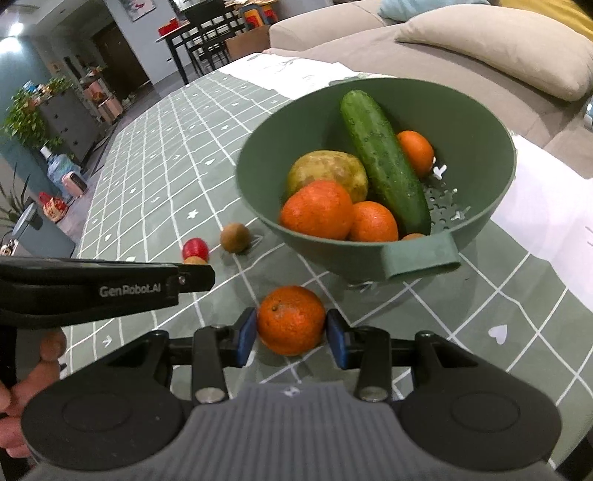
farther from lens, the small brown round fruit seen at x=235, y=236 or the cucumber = the small brown round fruit
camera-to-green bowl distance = 17.5cm
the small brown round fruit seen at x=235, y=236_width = 2.6cm
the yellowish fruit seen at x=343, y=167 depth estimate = 18.5cm
